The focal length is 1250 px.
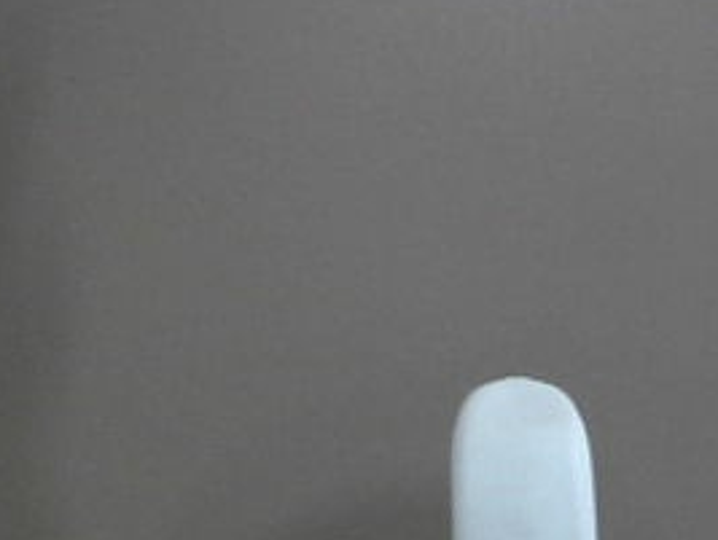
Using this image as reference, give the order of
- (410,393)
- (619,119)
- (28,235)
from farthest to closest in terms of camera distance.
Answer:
(619,119)
(410,393)
(28,235)

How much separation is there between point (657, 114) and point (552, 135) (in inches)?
1.22

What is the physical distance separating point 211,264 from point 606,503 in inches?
4.42

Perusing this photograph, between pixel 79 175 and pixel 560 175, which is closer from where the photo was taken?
pixel 79 175

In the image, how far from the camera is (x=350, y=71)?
29.3 centimetres

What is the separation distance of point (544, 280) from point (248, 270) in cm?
7.3

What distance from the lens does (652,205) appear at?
1.030 ft

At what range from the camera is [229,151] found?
0.284 meters

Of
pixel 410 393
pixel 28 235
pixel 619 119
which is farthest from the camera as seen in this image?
pixel 619 119

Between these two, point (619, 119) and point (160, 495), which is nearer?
point (160, 495)

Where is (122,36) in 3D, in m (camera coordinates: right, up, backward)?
(-0.052, 0.052, -0.279)

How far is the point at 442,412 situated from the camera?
0.294 meters

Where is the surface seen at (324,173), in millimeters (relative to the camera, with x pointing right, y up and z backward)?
(-8, 22, -290)

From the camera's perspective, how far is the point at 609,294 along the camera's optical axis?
0.309 meters

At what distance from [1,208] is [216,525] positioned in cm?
8.2

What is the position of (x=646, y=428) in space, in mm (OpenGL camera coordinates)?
(72, -39, -309)

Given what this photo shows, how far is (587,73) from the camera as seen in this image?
1.022 feet

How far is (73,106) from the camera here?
0.900ft

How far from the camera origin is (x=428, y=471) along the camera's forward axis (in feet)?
0.957

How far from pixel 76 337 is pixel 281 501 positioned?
0.057m

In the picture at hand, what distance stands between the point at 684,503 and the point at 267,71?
0.484 feet

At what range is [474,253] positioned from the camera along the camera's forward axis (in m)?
0.299

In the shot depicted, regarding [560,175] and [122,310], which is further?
[560,175]
